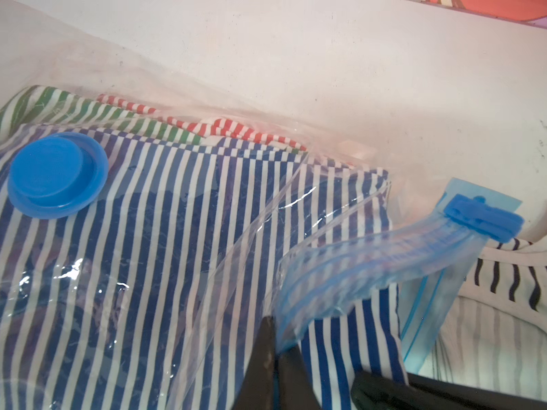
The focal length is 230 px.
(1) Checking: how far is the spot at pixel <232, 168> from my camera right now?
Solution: 6.9 inches
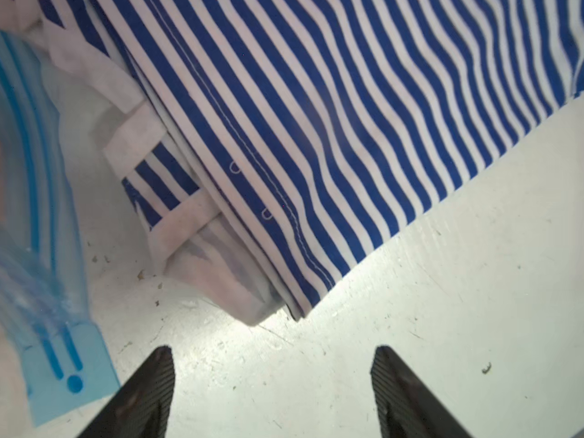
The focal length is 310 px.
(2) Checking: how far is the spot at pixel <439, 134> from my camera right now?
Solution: 5.8 inches
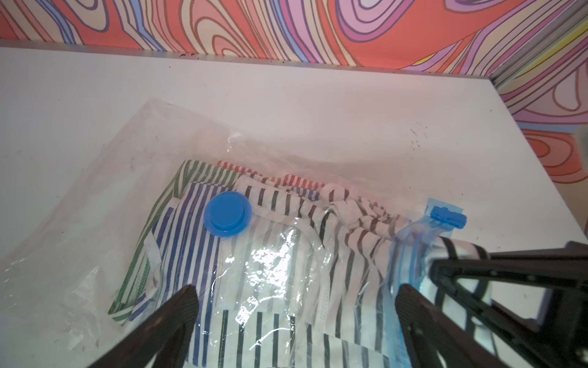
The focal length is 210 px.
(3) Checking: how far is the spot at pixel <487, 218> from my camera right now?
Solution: 14.3 inches
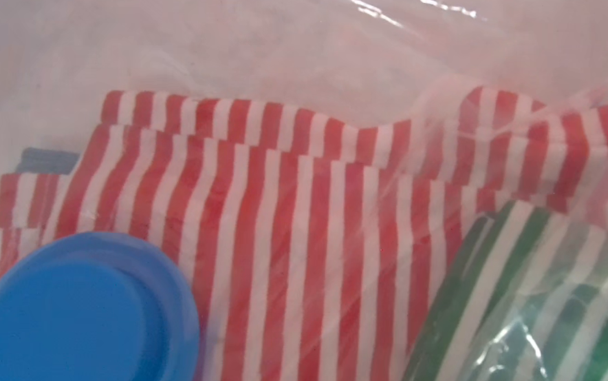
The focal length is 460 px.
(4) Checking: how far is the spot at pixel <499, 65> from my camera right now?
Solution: 5.6 inches
